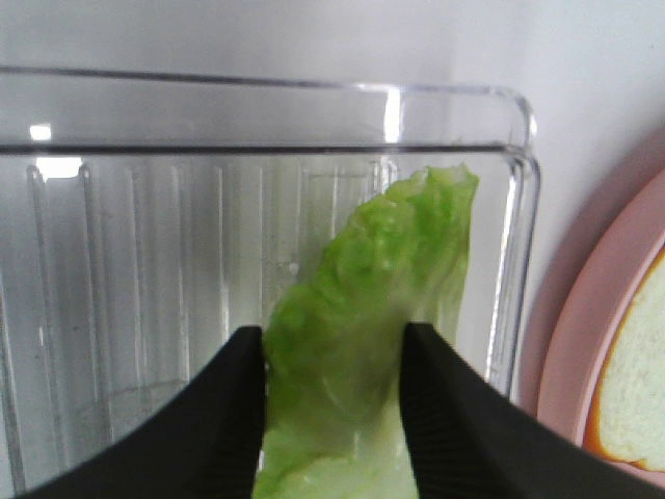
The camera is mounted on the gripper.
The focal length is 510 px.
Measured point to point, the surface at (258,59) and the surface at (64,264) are three inches apart.
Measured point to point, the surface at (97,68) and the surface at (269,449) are four inches apart.
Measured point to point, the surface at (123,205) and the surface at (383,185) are three inches apart.
